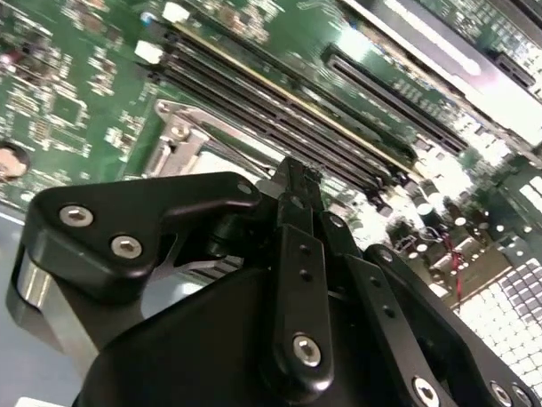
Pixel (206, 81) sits 0.175 meters from the camera.
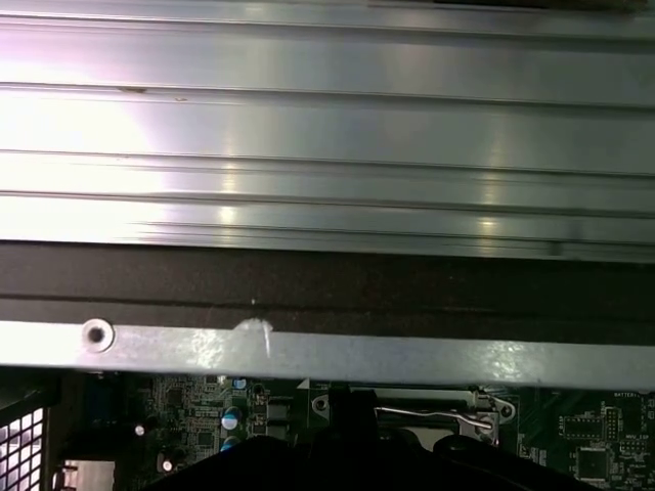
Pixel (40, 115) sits 0.236 meters from the camera.
